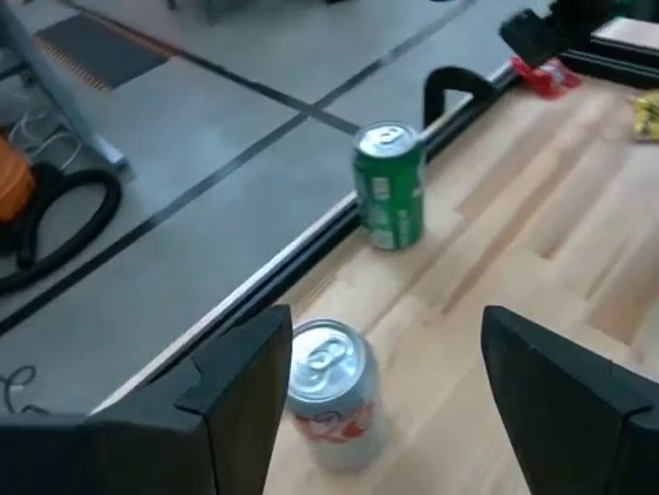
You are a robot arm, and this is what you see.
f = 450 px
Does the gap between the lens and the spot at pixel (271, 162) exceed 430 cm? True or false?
false

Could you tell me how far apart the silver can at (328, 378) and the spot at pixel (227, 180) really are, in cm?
183

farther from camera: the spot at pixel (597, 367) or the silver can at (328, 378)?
silver can at (328, 378)

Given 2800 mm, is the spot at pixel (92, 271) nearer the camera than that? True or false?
true

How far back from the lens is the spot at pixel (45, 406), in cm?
136

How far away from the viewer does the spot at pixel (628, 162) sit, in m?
0.49

